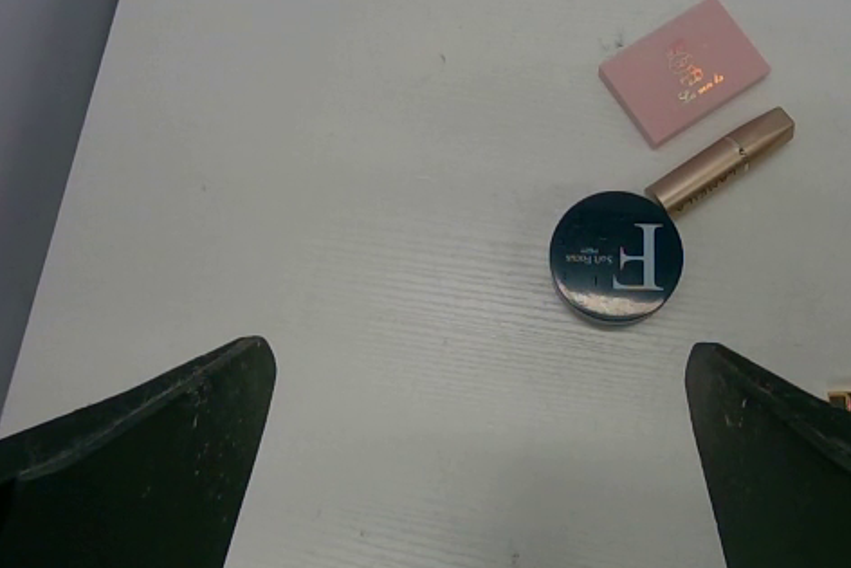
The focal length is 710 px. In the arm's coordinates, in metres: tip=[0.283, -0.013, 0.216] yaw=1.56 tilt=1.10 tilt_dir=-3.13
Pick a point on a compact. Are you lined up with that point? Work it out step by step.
Compact: at (617, 253)
Spot straight below the gripper: (511, 396)
Offset right in the picture ≈ 0.051 m
Offset up in the picture ≈ 0.066 m
Picture right, in the arm's axes = (cos(yaw), sin(yaw)) = (cos(1.56), sin(1.56)) = (0.011, 1.000)
Picture up, in the arm's axes = (-sin(yaw), cos(yaw)) = (-1.000, 0.011)
Move = offset right × picture right + offset up × picture up = 0.051 × (0.011, 1.000) + 0.066 × (-1.000, 0.011) = (-0.065, 0.052) m
New position = tip + move = (0.283, -0.013) + (-0.065, 0.052) = (0.218, 0.039) m
Distance to move = √((-0.065)² + 0.052²) = 0.083 m
Lined up (within 0.02 m)? 0.083 ≥ 0.02, so no
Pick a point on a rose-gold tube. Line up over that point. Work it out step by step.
Rose-gold tube: at (705, 172)
Spot straight below the gripper: (511, 396)
Offset right in the picture ≈ 0.096 m
Offset up in the picture ≈ 0.107 m
Picture right, in the arm's axes = (cos(yaw), sin(yaw)) = (cos(1.56), sin(1.56)) = (0.011, 1.000)
Picture up, in the arm's axes = (-sin(yaw), cos(yaw)) = (-1.000, 0.011)
Move = offset right × picture right + offset up × picture up = 0.096 × (0.011, 1.000) + 0.107 × (-1.000, 0.011) = (-0.106, 0.097) m
New position = tip + move = (0.283, -0.013) + (-0.106, 0.097) = (0.177, 0.084) m
Distance to move = √((-0.106)² + 0.097²) = 0.144 m
Already lined up (within 0.02 m)? 0.144 ≥ 0.02, so no
